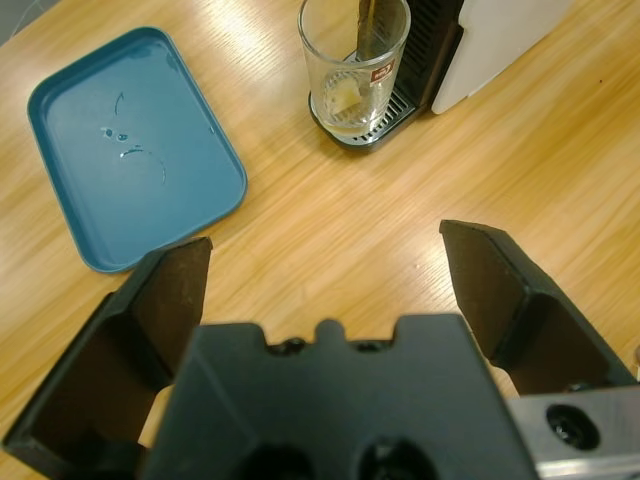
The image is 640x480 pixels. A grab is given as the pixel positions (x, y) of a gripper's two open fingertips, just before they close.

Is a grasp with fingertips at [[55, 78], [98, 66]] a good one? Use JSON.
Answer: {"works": false, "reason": "slips"}

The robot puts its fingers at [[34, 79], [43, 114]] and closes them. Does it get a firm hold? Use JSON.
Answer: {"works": false, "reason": "slips"}

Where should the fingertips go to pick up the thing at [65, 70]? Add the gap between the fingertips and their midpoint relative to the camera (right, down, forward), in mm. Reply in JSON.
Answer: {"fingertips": [[192, 111], [217, 97]], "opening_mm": 29, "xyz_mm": [-124, -158, 302]}

